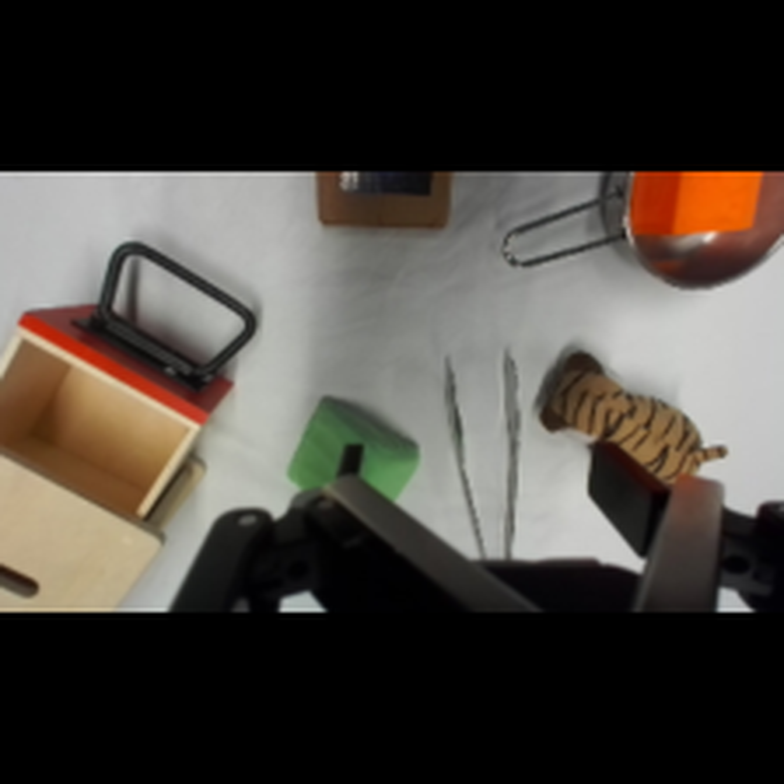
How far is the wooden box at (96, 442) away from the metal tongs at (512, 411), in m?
0.364 m.

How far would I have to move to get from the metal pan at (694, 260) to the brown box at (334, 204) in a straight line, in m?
0.289 m.

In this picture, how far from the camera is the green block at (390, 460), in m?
0.354 m.

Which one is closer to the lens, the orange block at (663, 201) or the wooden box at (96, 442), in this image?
The orange block.

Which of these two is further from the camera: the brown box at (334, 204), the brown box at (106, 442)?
The brown box at (106, 442).

